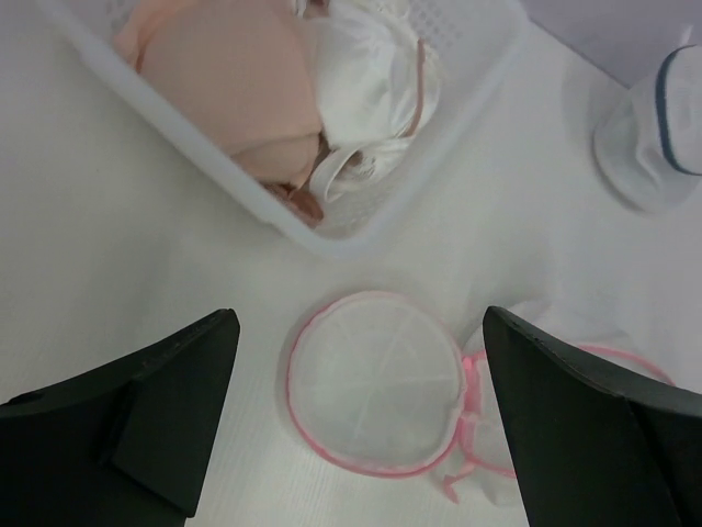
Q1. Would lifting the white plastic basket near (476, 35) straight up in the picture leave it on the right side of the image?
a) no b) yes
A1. b

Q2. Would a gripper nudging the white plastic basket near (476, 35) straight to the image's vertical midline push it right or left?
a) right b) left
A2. b

